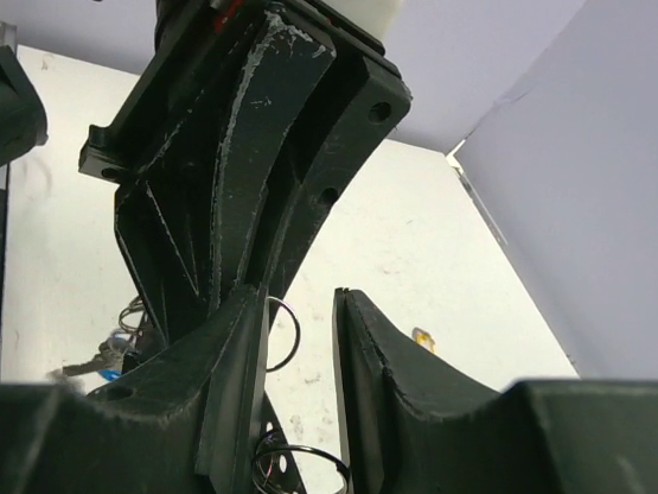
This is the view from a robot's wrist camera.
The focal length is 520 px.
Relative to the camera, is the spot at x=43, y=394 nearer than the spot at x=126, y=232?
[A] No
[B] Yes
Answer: B
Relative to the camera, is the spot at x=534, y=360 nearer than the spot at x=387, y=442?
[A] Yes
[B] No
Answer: B
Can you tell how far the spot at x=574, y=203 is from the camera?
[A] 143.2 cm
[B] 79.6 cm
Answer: B
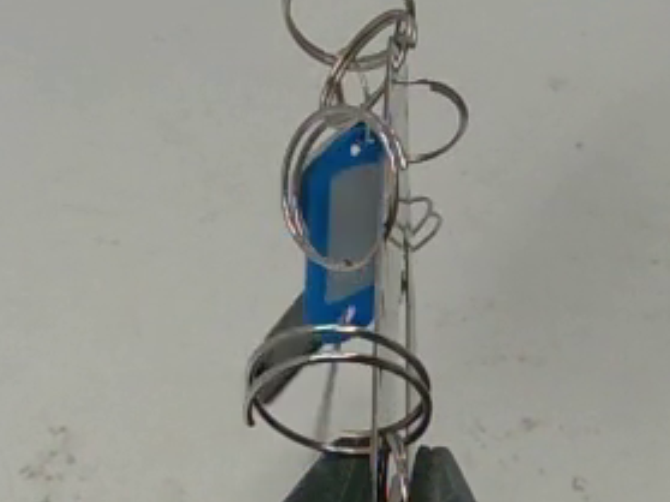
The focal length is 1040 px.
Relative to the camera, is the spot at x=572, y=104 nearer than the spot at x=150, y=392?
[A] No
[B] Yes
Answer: A
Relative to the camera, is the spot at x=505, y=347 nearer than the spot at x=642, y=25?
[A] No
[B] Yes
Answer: B
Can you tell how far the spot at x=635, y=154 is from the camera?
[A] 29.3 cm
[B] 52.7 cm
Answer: B
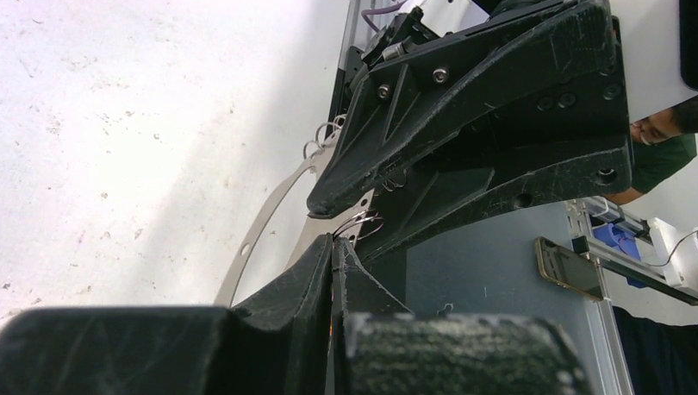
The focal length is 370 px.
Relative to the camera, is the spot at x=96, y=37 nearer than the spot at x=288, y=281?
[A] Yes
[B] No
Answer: B
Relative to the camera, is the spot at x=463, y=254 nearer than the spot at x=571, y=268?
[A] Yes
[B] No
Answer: A
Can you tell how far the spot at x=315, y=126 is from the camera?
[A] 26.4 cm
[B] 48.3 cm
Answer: B
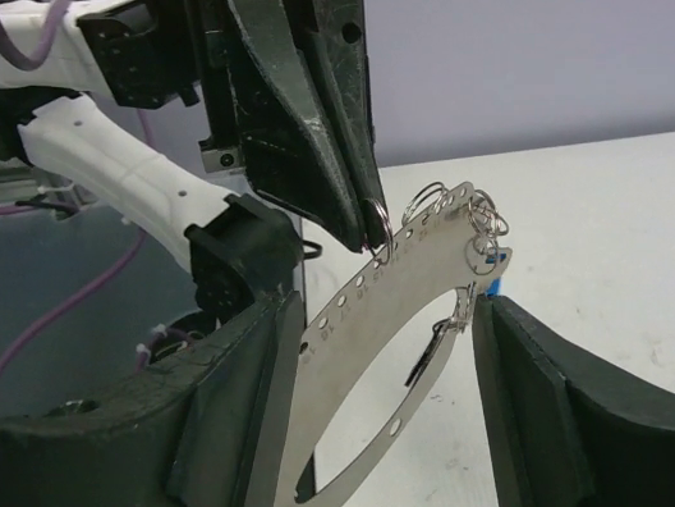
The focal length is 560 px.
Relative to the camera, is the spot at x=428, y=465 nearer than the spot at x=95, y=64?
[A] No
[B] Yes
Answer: A
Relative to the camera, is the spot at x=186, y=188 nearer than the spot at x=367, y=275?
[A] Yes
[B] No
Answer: B
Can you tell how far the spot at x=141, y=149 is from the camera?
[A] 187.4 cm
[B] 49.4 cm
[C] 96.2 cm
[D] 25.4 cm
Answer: B
